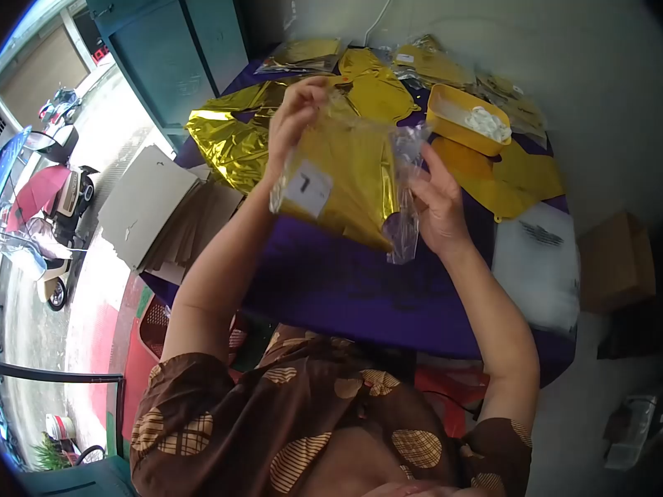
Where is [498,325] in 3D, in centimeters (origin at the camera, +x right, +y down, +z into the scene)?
(21.2, 9.9, 26.2)

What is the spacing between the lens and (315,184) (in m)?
0.23

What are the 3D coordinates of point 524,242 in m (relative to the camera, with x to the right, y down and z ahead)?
(0.344, -0.010, 0.360)

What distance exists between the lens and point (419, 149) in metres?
0.31

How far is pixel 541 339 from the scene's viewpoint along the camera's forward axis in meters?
0.31

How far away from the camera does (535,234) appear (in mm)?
366

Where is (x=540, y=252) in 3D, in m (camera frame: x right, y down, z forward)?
(0.382, 0.008, 0.350)

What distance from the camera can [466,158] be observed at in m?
0.44

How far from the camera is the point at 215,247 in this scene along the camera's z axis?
0.937 feet

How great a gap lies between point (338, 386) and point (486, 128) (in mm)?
528

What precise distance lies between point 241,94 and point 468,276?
64.3 centimetres

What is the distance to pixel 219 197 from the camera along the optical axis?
1.312 feet

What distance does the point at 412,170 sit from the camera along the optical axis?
0.998ft

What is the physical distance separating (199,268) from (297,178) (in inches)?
6.52

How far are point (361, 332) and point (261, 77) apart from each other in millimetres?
671

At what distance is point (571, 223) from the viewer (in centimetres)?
37.0

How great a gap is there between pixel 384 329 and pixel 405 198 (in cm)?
19.1
